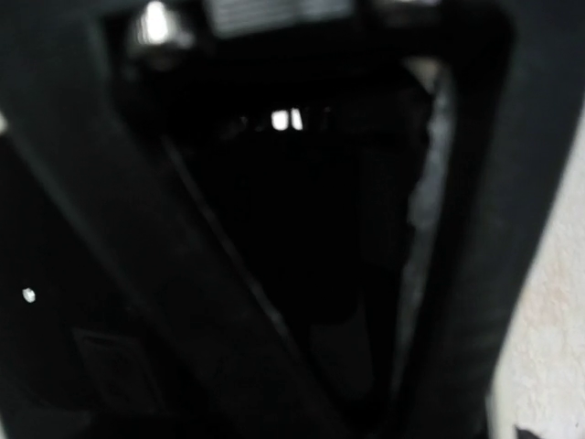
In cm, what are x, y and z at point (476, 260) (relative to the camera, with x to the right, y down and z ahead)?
(1.8, 0.4, 4.3)

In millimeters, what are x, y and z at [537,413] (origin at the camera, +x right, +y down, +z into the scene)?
(197, 152, 325)

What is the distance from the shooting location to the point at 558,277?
0.384m

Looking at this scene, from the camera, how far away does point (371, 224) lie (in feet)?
0.201

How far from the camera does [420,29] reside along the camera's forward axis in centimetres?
3.9

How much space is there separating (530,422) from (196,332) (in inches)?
14.41

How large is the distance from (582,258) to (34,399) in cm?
48.1

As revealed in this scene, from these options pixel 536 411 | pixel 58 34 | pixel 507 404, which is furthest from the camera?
pixel 536 411

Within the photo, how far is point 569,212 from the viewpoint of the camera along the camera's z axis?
1.387 ft

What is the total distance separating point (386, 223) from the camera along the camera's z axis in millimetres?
60

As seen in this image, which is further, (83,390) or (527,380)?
(527,380)

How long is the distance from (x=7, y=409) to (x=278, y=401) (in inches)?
1.62

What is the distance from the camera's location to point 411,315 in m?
0.053

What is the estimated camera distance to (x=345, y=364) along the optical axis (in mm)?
61

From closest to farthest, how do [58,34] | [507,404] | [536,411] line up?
1. [58,34]
2. [507,404]
3. [536,411]

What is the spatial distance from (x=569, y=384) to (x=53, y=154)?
0.436 m

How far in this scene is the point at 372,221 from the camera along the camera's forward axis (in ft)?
0.201

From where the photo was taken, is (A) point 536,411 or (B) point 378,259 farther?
(A) point 536,411

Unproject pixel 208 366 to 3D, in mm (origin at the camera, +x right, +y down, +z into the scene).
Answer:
(-8, 15, 47)

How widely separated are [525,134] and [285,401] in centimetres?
3.7

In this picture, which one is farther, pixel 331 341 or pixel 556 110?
pixel 331 341

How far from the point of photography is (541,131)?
1.51 inches
